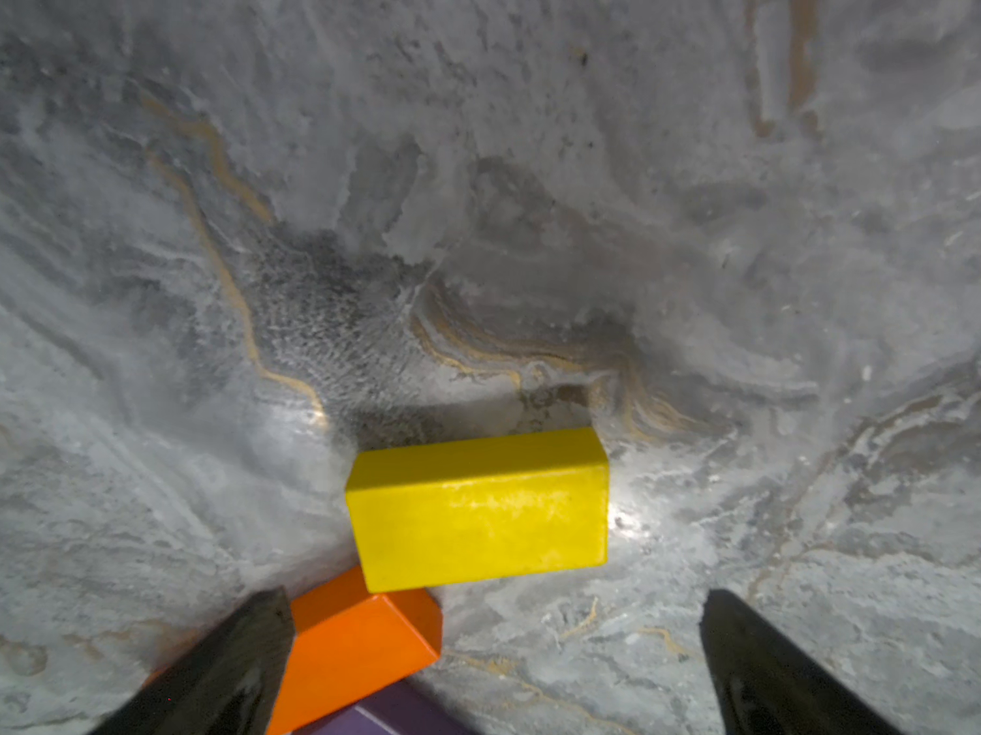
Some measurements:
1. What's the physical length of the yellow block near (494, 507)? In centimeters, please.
Roughly 5.9 cm.
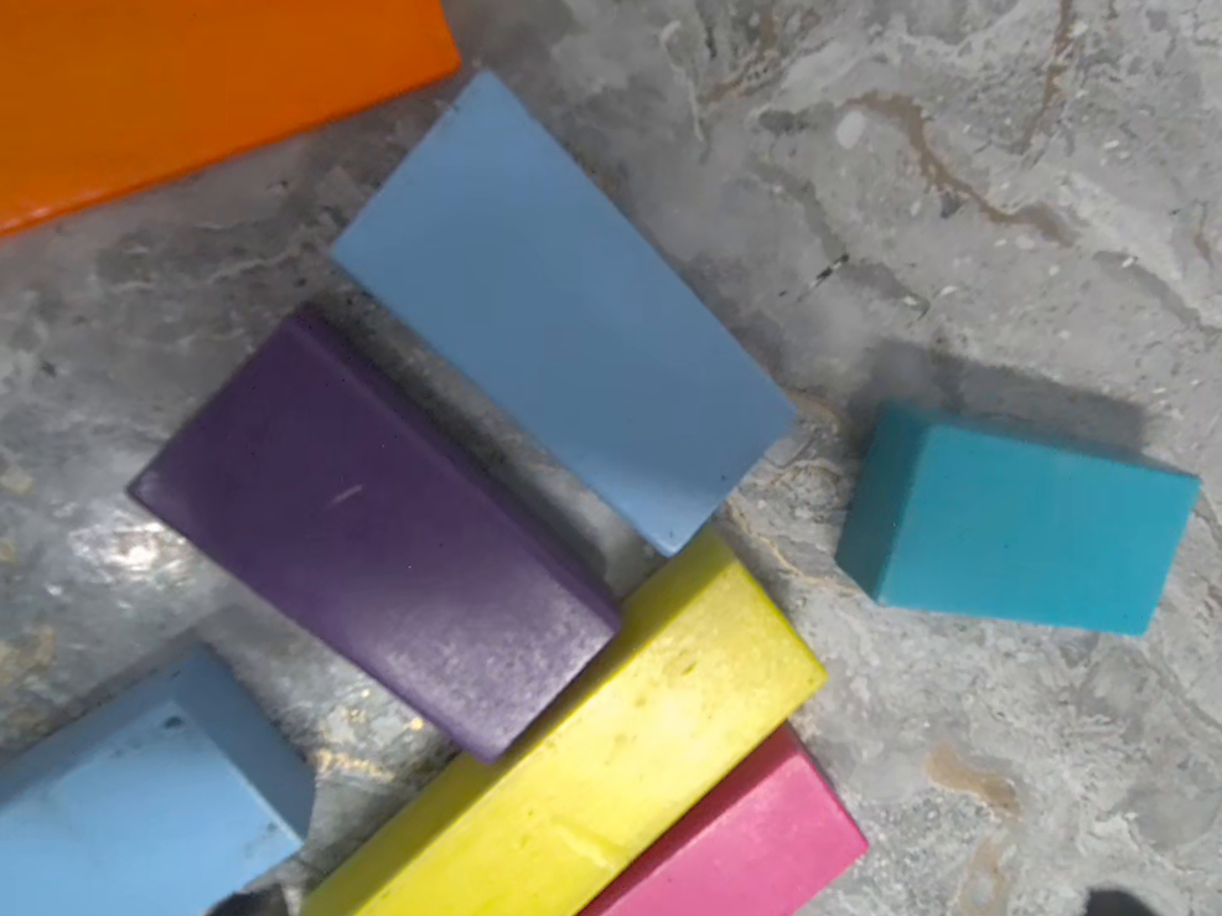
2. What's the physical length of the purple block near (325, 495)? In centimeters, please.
Roughly 5.9 cm.
